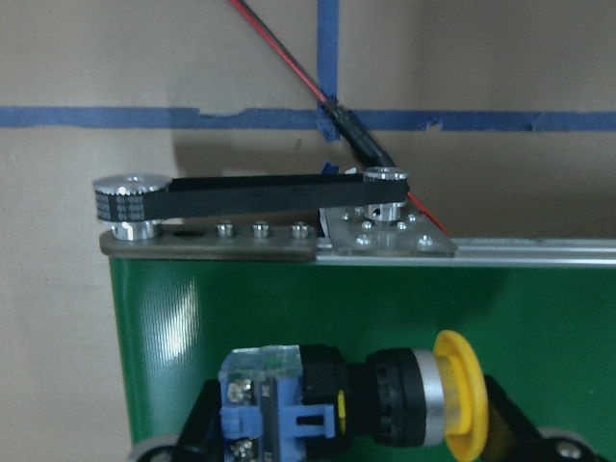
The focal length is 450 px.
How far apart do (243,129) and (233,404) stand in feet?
0.434

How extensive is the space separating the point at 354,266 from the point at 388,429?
0.189ft

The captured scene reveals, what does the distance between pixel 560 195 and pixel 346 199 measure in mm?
131

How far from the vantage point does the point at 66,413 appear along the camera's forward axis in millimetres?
274

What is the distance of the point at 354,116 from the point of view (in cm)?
21.8

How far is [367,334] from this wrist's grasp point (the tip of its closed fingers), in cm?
2.7

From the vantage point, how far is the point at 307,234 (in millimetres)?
175

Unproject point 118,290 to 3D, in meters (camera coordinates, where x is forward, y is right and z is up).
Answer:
(0.170, -0.073, -0.022)

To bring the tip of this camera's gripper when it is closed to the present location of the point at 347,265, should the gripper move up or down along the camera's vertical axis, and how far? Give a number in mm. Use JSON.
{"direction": "up", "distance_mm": 45}

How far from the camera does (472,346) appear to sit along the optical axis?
0.598 feet

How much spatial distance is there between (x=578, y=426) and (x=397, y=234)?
0.120 metres

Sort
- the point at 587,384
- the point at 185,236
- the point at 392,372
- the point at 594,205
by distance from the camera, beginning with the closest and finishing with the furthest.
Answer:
the point at 392,372 → the point at 185,236 → the point at 587,384 → the point at 594,205

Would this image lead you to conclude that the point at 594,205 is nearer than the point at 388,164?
No

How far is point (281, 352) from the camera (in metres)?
0.155

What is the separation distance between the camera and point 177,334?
0.175 m

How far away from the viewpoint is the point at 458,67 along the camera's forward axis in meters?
0.214

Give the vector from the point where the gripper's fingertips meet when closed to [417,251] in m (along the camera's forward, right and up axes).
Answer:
(0.014, 0.029, 0.050)

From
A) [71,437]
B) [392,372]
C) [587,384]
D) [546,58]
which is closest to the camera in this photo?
[392,372]

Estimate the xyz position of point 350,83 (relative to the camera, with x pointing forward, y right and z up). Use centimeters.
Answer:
(21.5, 1.9, 7.2)

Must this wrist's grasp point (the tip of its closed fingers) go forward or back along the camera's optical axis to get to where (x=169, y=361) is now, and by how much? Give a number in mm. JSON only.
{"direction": "forward", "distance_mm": 19}

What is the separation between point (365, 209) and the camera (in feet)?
0.632

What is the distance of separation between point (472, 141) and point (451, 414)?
5.56 inches

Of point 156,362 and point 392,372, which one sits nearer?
point 392,372

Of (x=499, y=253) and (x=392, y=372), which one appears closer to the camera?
(x=392, y=372)

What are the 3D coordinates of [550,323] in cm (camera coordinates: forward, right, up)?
(18.0, 9.7, -3.7)

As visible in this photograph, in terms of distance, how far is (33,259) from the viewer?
9.45 inches

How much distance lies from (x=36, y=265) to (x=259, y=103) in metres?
0.150
